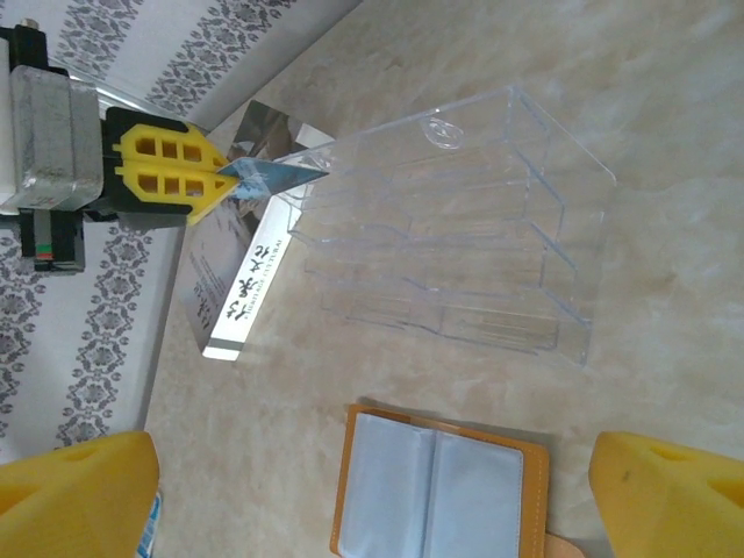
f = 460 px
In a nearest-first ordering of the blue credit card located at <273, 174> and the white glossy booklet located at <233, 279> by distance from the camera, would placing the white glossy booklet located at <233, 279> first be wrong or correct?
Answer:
Wrong.
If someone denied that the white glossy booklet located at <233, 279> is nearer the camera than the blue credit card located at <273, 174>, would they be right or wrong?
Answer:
Right.
